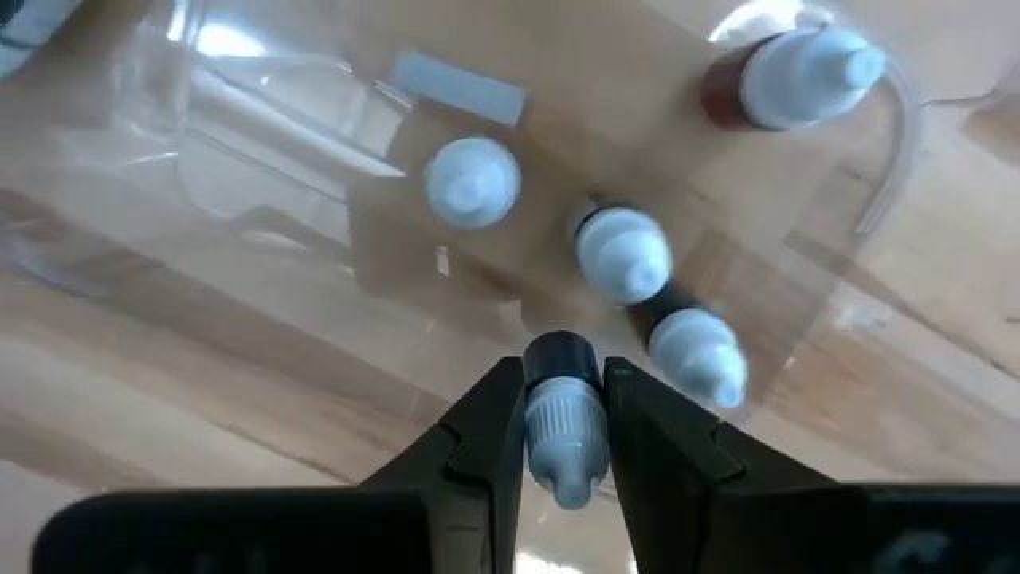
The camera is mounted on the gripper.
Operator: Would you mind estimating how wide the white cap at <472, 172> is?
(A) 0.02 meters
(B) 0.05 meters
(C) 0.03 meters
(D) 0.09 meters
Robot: A
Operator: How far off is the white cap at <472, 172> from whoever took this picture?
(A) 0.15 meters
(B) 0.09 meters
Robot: B
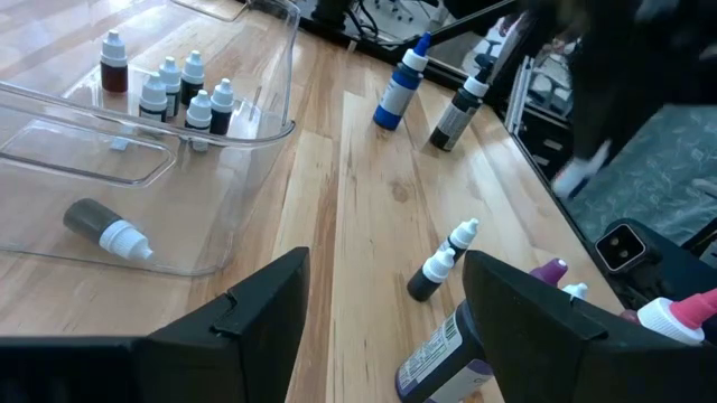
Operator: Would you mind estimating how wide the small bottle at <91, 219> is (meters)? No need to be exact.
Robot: 0.02 meters
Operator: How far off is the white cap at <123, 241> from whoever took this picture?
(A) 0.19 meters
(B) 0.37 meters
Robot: A
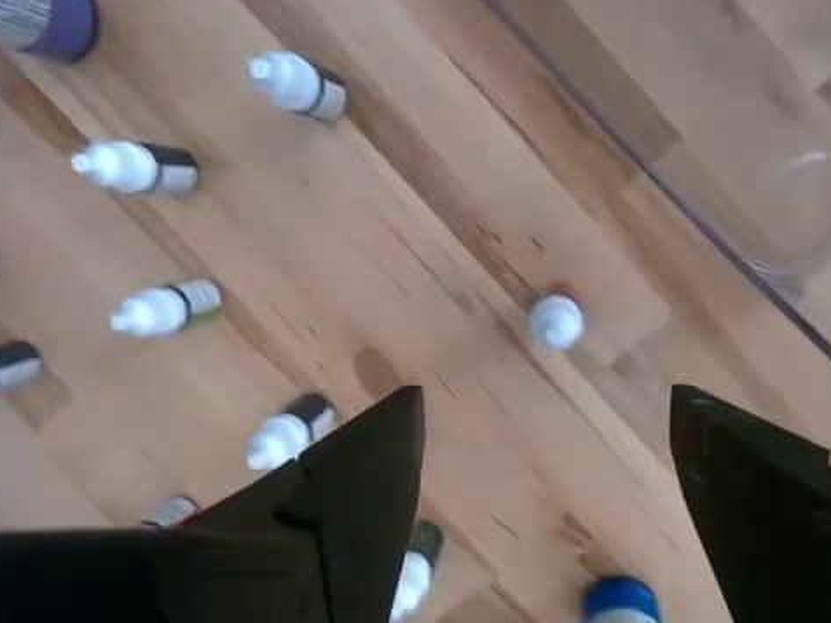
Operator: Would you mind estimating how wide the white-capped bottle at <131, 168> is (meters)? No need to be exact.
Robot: 0.02 meters
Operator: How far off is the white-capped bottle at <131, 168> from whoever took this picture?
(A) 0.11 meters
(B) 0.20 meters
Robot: B
